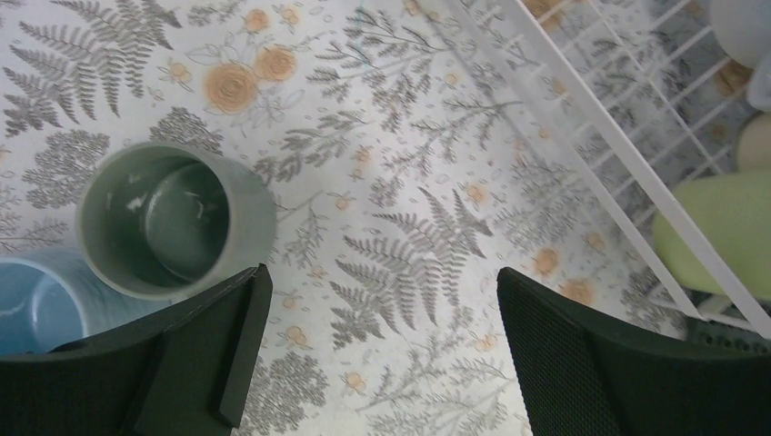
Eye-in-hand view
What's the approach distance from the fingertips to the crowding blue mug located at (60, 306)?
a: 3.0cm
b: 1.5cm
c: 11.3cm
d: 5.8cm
d
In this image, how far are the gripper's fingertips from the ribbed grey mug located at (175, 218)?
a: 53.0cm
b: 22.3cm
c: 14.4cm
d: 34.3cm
b
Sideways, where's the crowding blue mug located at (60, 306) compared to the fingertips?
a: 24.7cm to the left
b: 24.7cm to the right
a
